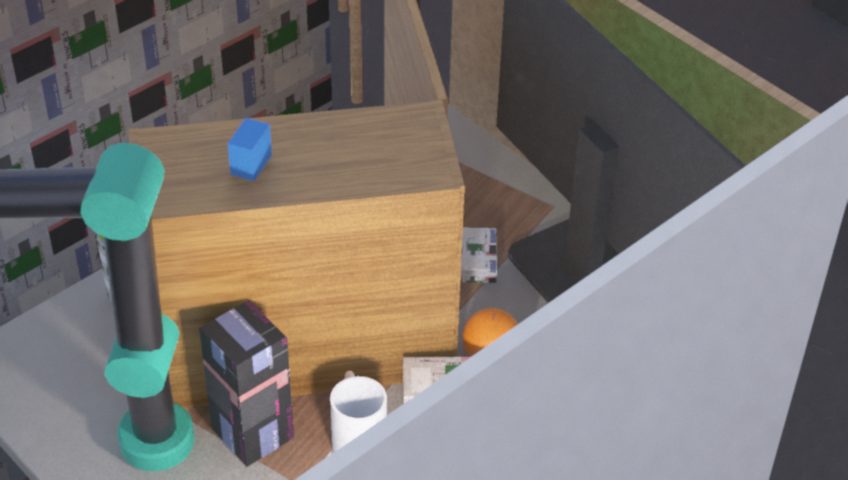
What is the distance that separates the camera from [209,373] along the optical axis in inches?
80.39

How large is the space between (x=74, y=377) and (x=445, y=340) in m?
0.514

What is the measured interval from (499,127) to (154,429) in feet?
2.346

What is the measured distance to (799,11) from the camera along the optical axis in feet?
14.219

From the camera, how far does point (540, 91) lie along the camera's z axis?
2.264m

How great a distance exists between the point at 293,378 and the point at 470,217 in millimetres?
430

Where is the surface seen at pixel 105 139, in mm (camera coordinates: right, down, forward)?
(-512, -161, 2576)

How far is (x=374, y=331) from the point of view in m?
2.115

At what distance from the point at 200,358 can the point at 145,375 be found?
147mm

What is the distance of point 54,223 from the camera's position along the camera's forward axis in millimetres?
2601

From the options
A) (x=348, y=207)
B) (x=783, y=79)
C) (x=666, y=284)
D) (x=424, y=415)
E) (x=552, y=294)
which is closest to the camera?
(x=424, y=415)

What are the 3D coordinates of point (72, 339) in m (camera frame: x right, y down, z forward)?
(-0.493, 0.140, 2.248)

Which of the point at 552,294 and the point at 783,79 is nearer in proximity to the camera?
the point at 552,294

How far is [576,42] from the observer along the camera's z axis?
6.983ft

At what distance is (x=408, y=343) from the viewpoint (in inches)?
84.37

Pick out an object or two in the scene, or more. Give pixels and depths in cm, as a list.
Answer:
- mug (355, 405): 211.4 cm
- monitor (595, 142): 213.5 cm

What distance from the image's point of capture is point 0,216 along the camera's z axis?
184.0cm

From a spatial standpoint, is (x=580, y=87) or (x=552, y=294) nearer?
(x=580, y=87)
